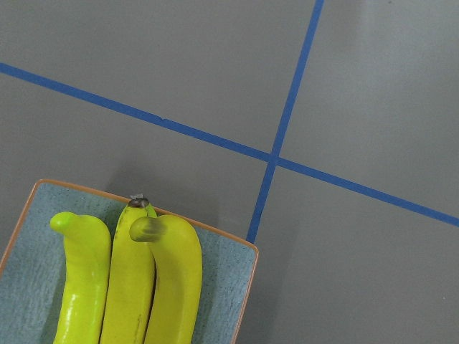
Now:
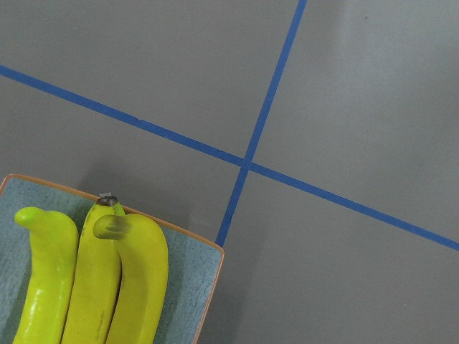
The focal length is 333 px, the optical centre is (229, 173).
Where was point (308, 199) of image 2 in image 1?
[339, 193]
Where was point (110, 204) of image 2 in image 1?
[142, 206]
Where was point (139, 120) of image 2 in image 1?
[163, 119]
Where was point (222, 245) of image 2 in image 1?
[254, 243]
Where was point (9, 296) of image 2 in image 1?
[45, 302]
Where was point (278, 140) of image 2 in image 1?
[305, 133]
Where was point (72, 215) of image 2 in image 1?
[103, 218]
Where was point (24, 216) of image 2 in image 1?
[59, 222]
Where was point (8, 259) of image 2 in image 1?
[41, 265]
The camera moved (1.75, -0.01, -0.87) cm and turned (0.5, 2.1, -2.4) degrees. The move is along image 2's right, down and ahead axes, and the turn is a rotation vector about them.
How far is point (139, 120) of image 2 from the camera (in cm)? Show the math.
In image 1: (163, 119)
Lens distortion: small
Corrected for the turn = (163, 119) rotated by (-0.5, -2.1, 2.4) degrees = (153, 119)
Shift in x = 153 - 139 = 14 px
Pixels from centre = 153 - 229 = -76 px
Depth = (focal length * move right - pixels from centre * move ahead) / shift = (333 * 1.75 - (-76) * (-0.87)) / 14 = (582.75 - 66.12) / 14 = 516.63 / 14 = 36.9 cm
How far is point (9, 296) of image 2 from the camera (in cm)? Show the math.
In image 1: (45, 302)
Lens distortion: small
Corrected for the turn = (45, 302) rotated by (-0.5, -2.1, 2.4) degrees = (23, 300)
Shift in x = 23 - 9 = 14 px
Pixels from centre = 23 - 229 = -206 px
Depth = (focal length * move right - pixels from centre * move ahead) / shift = (333 * 1.75 - (-206) * (-0.87)) / 14 = (582.75 - 179.22) / 14 = 403.53 / 14 = 28.8 cm
